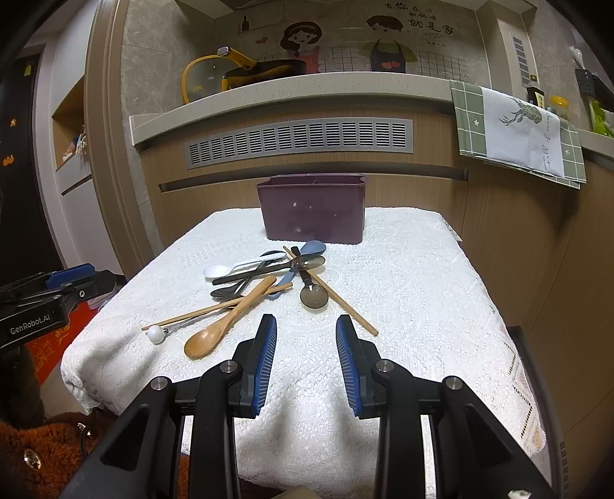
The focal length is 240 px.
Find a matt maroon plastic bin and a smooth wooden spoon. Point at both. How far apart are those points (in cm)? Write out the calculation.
Matt maroon plastic bin: at (322, 207), depth ≈ 37.4 cm
Smooth wooden spoon: at (203, 342), depth ≈ 21.7 cm
Offset in the image plane ≈ 21.6 cm
Depth offset = 37.4 - 21.7 = 15.7 cm
Straight-line distance = sqrt(offset in the image plane^2 + depth offset^2) = sqrt(21.6^2 + 15.7^2) = 26.7 cm
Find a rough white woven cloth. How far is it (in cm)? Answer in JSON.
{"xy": [410, 279], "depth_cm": 29.8}
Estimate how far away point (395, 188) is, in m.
0.508
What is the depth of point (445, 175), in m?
0.467
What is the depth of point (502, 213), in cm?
45.9
